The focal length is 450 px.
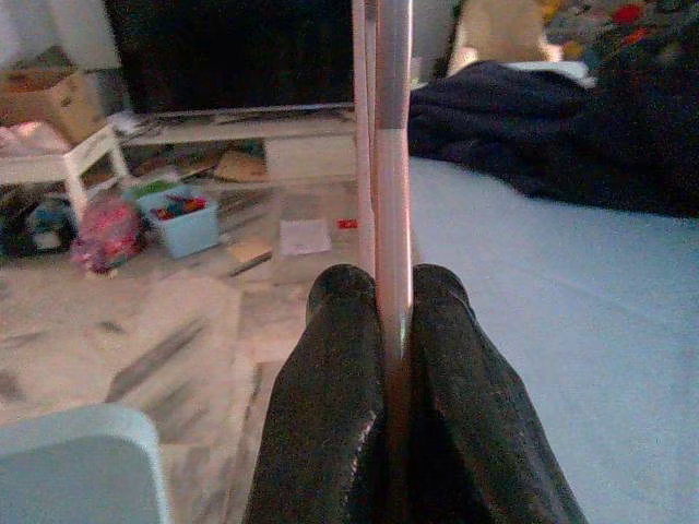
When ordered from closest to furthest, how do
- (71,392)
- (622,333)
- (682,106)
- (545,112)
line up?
(622,333) → (682,106) → (545,112) → (71,392)

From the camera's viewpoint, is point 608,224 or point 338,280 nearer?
point 338,280

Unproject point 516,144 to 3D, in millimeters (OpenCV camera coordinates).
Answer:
(117, -82, 319)

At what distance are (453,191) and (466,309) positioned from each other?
0.24 meters

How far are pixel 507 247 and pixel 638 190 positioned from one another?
0.354ft

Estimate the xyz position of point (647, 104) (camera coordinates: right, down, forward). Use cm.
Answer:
(17.4, -9.1, 26.2)

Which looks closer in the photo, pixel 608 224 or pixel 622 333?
pixel 622 333

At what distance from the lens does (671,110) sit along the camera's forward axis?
253 mm

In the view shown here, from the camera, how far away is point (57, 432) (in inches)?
10.47

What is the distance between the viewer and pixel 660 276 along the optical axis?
212 mm

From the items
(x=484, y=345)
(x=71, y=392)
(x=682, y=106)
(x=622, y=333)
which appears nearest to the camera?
(x=484, y=345)

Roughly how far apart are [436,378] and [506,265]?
175 mm

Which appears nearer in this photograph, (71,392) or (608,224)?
(608,224)

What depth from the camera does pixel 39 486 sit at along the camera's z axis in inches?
10.54

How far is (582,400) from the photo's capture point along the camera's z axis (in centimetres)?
15.1

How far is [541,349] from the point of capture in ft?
0.56

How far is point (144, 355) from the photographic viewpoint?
1.20 metres

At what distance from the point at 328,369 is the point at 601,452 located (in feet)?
0.38

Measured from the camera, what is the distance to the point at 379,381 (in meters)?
0.06

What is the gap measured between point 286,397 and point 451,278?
3.6 centimetres

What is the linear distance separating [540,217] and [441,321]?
224 mm

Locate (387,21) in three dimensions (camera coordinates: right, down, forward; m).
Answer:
(0.006, -0.039, 0.074)

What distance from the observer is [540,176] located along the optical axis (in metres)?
0.31
